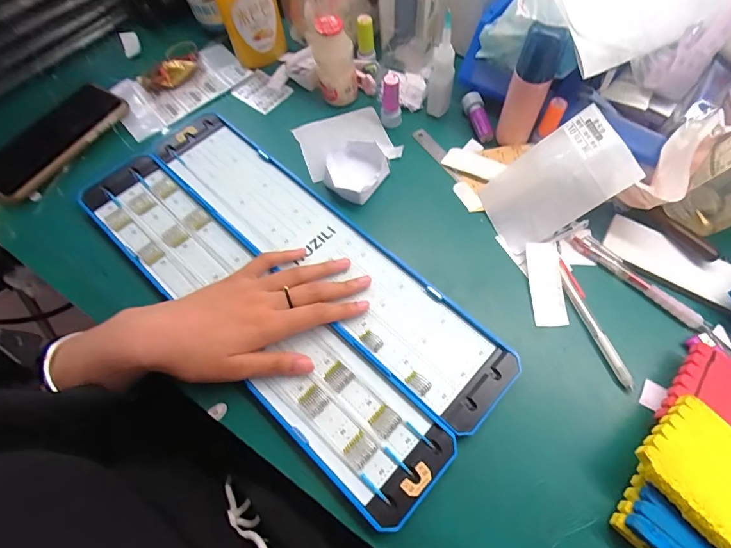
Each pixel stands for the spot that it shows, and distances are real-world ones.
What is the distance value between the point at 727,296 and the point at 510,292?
198 mm

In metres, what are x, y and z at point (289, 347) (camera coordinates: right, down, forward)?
(-0.066, 0.065, 0.357)

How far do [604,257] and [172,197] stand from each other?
1.466ft

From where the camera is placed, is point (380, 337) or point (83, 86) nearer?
point (380, 337)

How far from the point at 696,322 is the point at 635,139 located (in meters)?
0.19

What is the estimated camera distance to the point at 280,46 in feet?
1.75

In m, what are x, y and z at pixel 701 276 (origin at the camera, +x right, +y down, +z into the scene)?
(0.319, 0.002, 0.364)

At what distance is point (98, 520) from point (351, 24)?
0.55 meters

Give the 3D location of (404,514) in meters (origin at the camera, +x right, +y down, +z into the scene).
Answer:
(0.029, 0.177, 0.295)

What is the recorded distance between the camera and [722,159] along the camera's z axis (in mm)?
338

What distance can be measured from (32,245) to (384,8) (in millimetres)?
484

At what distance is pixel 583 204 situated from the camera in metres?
0.35

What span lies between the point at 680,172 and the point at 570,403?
226 millimetres

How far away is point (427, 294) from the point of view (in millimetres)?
379

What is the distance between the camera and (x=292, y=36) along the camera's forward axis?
556 mm

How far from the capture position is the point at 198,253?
1.355ft

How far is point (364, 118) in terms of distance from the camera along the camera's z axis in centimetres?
50.6

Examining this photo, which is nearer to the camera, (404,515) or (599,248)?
(404,515)

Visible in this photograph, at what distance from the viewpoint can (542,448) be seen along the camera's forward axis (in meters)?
0.33

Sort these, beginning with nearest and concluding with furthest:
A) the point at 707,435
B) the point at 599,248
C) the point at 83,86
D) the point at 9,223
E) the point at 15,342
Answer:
the point at 707,435
the point at 15,342
the point at 599,248
the point at 9,223
the point at 83,86

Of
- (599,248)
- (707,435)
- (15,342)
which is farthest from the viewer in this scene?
(599,248)

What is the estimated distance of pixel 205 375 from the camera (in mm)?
328

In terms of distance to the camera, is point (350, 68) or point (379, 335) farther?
point (350, 68)
